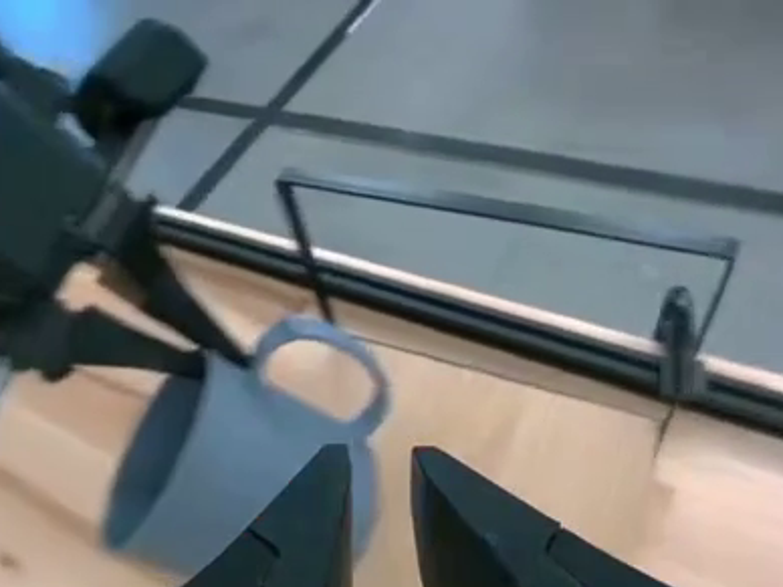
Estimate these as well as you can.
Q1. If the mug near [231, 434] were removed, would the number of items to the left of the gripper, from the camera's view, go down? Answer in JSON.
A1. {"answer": "yes"}

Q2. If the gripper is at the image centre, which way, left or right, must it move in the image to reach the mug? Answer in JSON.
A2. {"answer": "left"}

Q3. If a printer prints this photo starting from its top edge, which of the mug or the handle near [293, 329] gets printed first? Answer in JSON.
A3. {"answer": "the handle"}

